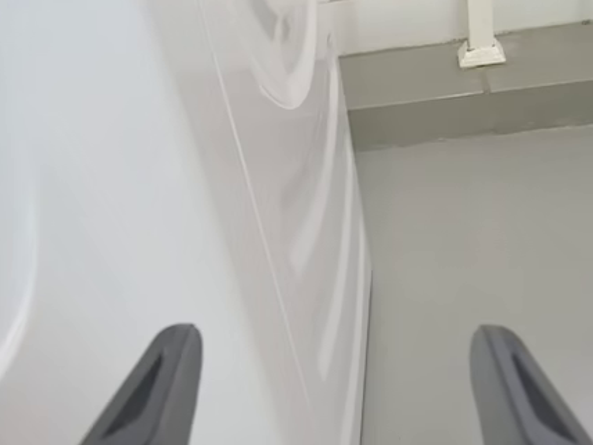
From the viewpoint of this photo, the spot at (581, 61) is 1.081 m away.
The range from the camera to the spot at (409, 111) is 1.081 m.
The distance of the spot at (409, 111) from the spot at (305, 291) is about 0.704 m.
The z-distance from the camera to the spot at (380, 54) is 1.261 m.
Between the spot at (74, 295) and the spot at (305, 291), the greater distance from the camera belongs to the spot at (305, 291).
